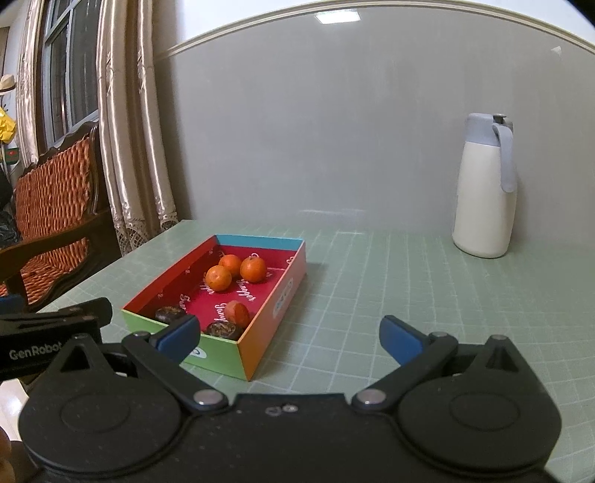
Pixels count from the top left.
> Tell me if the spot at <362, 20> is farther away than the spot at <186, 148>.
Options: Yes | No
No
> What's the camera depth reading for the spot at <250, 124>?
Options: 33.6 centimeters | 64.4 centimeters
64.4 centimeters
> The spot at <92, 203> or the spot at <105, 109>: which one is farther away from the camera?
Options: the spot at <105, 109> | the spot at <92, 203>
the spot at <92, 203>
